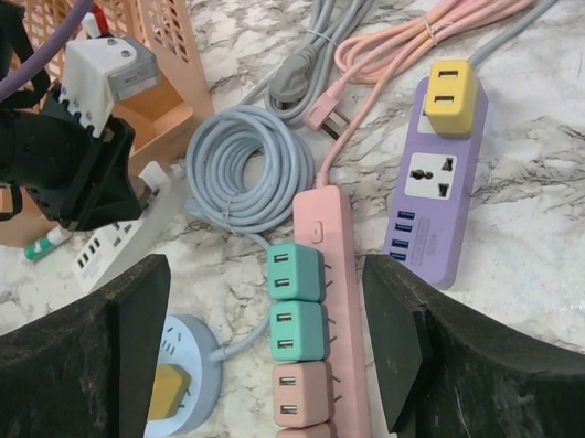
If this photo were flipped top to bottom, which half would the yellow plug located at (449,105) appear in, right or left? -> Right.
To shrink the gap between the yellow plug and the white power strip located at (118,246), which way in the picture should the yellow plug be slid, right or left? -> Left.
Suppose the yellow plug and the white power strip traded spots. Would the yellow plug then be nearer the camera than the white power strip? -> No.
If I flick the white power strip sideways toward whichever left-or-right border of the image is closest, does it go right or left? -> Left.
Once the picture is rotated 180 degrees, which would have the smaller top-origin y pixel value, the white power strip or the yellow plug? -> The white power strip.
